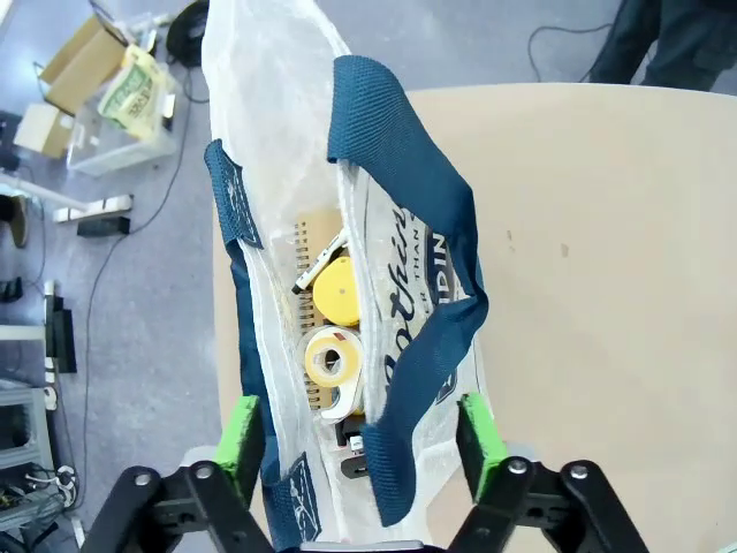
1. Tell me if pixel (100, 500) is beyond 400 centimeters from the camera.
no
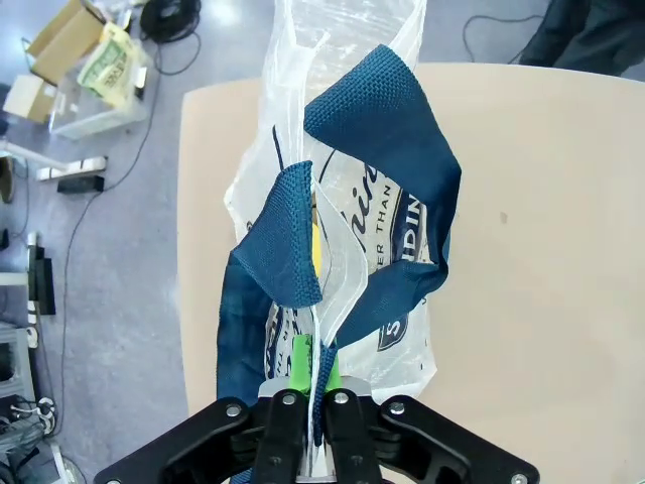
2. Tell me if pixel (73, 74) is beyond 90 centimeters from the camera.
yes
